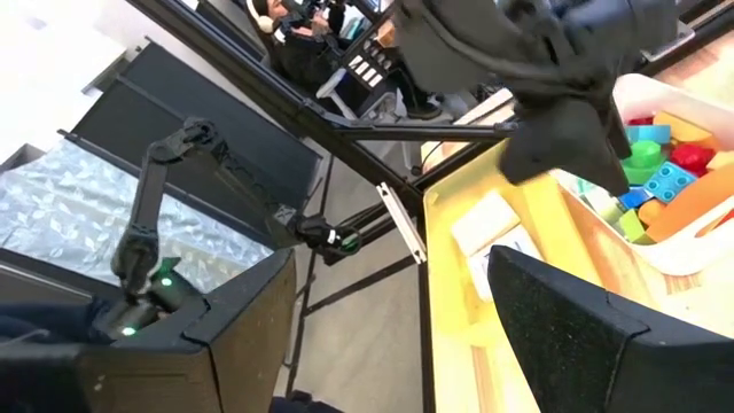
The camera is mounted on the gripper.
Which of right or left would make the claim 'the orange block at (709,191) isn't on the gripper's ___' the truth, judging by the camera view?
Left
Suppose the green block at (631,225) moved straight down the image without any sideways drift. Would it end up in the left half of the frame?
No
